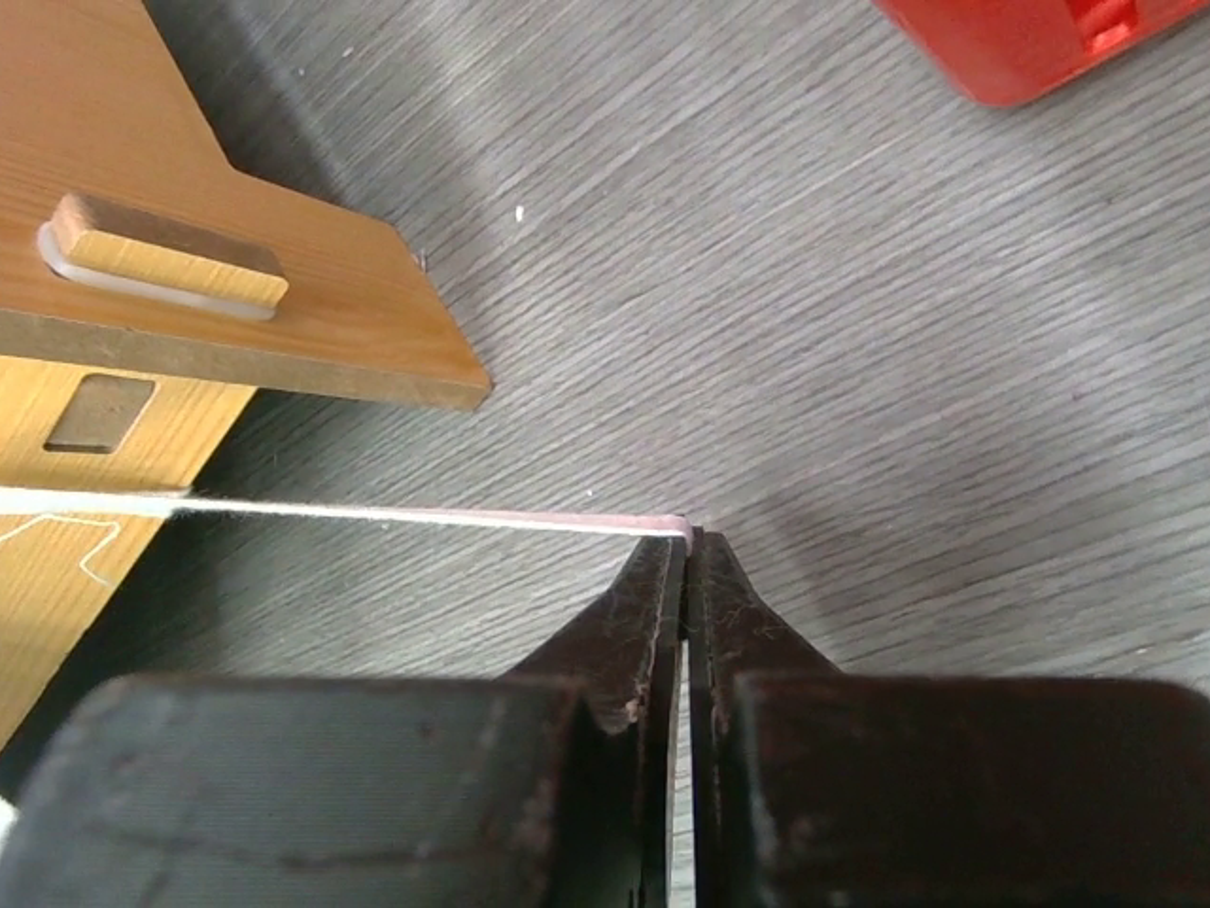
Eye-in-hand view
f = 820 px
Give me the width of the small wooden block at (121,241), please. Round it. 1 centimetre or so.
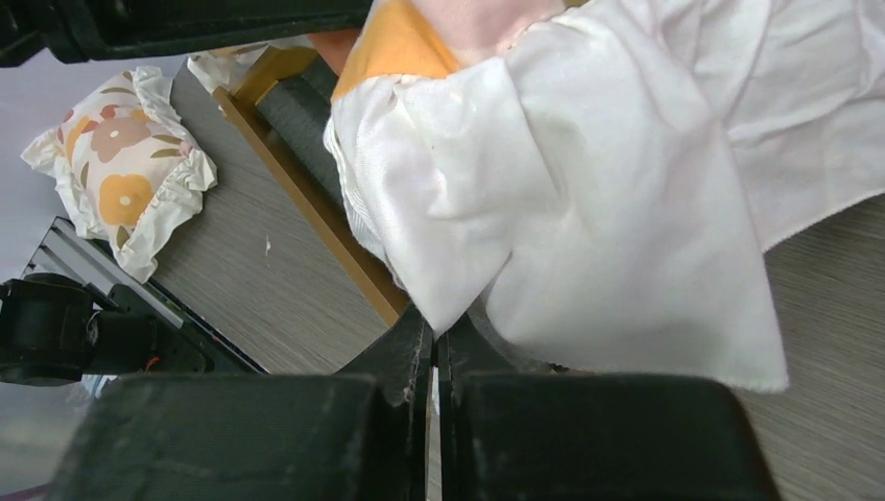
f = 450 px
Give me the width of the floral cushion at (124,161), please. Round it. 18 centimetres or so.
